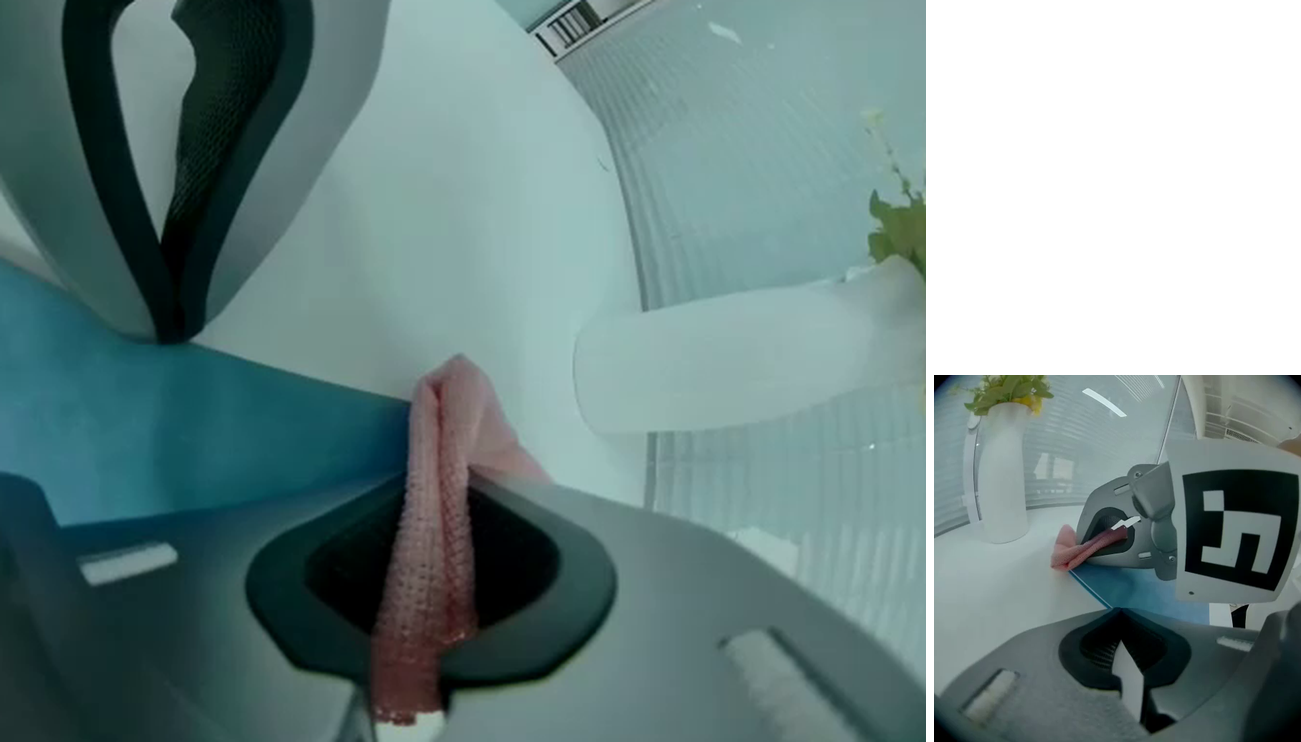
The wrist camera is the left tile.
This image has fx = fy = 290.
Pick the farther one: the limp pink cloth located at (450,418) or point (687,486). Point (687,486).
What distance is there between the limp pink cloth located at (450,418) and point (453,480) in cm? About 2.5 centimeters.
Let me check the distance from point (470,531) to point (515,412). Use cm. About 8.7 centimeters.
Point (538,409) to point (687,486), how far in cm? About 28.0 centimeters.
